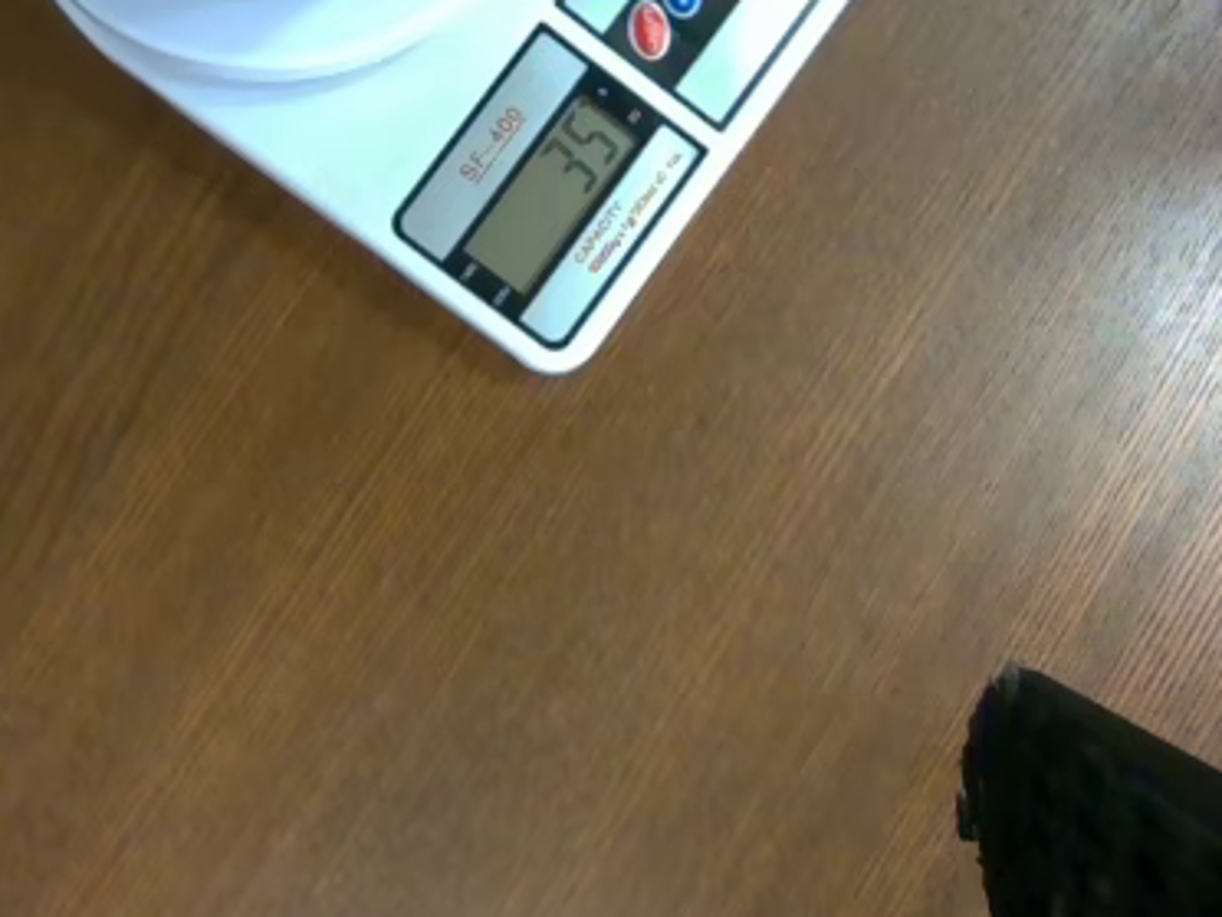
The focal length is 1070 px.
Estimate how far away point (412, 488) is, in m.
0.291
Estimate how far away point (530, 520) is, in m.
0.290
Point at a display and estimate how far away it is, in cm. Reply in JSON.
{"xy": [563, 179], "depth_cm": 28.1}
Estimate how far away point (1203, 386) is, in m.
0.293
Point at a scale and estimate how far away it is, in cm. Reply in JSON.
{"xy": [497, 87], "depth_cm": 28.0}
